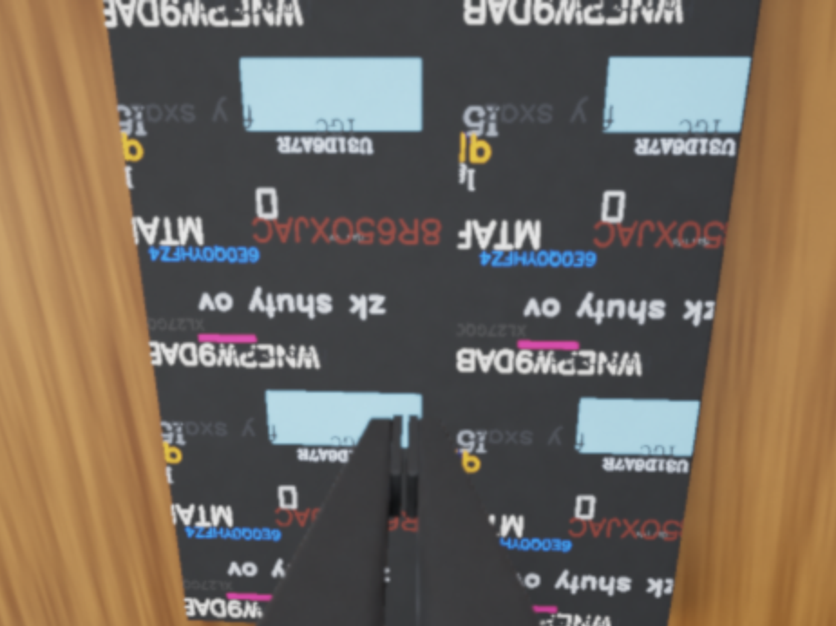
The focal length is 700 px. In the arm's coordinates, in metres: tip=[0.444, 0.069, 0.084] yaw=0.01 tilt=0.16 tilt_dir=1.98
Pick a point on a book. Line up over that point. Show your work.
Book: at (435, 272)
Going straight down, the gripper lands at: (419, 340)
Error right in the picture: about 0.003 m
Error up in the picture: about 0.017 m
Picture right, in the arm's axes = (cos(yaw), sin(yaw)) = (cos(0.01), sin(0.01)) = (1.000, 0.010)
Picture up, in the arm's axes = (-sin(yaw), cos(yaw)) = (-0.010, 1.000)
Move = error right * picture right + error up * picture up = 0.003 * (1.000, 0.010) + 0.017 * (-0.010, 1.000) = (0.003, 0.017) m
Target = tip + move = (0.444, 0.069) + (0.003, 0.017) = (0.447, 0.086) m
Distance to move = sqrt(0.003^2 + 0.017^2) = 0.017 m
Lined up before moving (within 0.02 m)? 0.017 < 0.02, so yes
